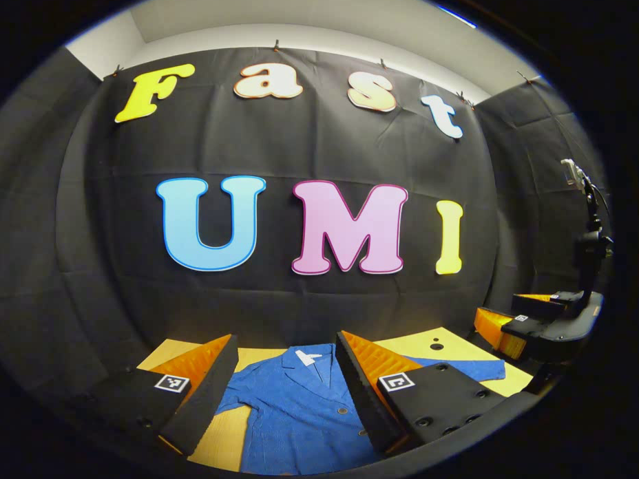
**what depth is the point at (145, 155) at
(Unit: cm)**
50.3 centimetres

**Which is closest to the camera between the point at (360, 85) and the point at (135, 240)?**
The point at (135, 240)

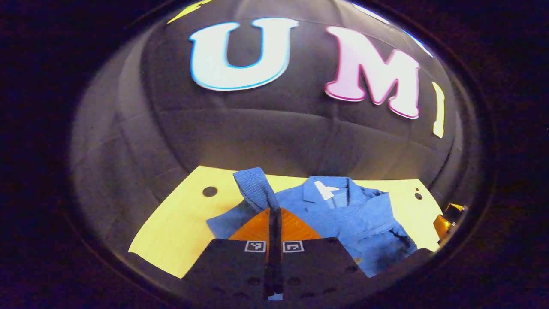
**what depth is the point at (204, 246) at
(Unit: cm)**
23.4 centimetres

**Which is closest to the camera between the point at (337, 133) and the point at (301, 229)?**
The point at (301, 229)

